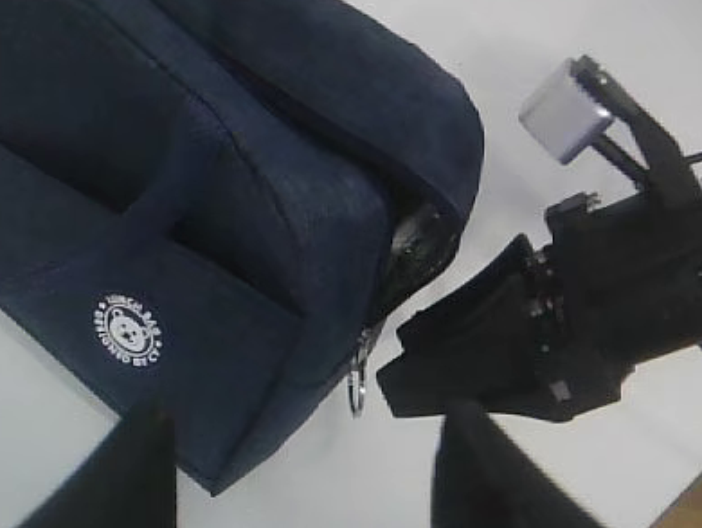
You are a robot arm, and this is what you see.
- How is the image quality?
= Fairly soft and low resolution, with blurry foreground fingers.
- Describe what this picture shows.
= A dark blue fabric bag with a round white bear logo lies partly unzipped on a white surface, with a black robotic gripper to its right and dark blurry fingers at the bottom edge.
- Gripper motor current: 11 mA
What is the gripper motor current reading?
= 11 mA
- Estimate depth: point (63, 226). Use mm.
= 332
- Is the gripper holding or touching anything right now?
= No, the gripper doesn't appear to be holding or touching anything.
